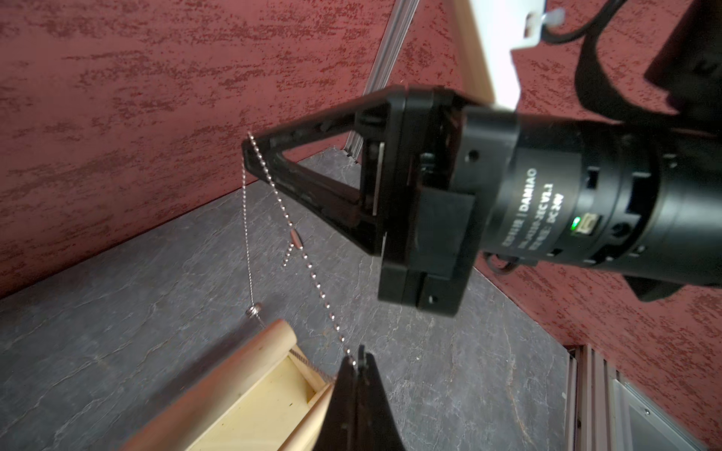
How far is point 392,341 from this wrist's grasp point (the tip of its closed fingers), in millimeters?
360

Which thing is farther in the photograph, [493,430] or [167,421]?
[493,430]

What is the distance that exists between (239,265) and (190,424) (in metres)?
0.323

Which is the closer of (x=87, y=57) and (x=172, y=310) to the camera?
(x=87, y=57)

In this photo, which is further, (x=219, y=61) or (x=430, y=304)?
(x=219, y=61)

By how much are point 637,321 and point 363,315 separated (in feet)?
1.804

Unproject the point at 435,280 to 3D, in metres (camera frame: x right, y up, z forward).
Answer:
(0.025, -0.017, 0.081)

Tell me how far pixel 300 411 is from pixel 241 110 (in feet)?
1.336

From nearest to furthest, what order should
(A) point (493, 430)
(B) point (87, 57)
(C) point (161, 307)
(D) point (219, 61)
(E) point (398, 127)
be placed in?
(E) point (398, 127) < (B) point (87, 57) < (D) point (219, 61) < (C) point (161, 307) < (A) point (493, 430)

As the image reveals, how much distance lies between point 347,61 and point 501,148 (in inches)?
20.84

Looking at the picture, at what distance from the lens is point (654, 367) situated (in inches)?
20.38

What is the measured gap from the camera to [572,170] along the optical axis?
8.5 cm

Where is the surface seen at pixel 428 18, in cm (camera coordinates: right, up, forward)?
(14.0, 37.9, 50.0)

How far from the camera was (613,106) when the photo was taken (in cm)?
9.1

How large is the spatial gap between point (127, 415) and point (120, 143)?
282mm

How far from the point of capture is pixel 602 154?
0.086 metres

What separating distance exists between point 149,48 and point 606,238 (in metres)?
0.382

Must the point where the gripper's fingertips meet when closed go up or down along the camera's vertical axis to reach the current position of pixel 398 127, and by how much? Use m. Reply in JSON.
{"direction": "up", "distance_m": 0.082}

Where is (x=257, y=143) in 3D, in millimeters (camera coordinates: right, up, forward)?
(-48, 36, 121)

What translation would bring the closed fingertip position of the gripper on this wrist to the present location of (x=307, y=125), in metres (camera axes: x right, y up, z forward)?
(-0.021, 0.090, 0.012)

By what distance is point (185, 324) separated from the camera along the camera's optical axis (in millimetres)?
337

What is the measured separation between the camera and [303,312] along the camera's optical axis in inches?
15.80

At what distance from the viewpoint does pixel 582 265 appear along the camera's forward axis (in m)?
0.103

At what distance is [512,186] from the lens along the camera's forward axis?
87mm

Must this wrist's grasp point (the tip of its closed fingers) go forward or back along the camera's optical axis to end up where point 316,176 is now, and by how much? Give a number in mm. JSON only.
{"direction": "forward", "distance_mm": 37}

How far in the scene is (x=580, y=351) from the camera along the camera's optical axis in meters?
0.580

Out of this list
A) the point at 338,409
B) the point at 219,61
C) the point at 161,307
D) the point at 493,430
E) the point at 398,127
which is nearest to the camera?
the point at 338,409
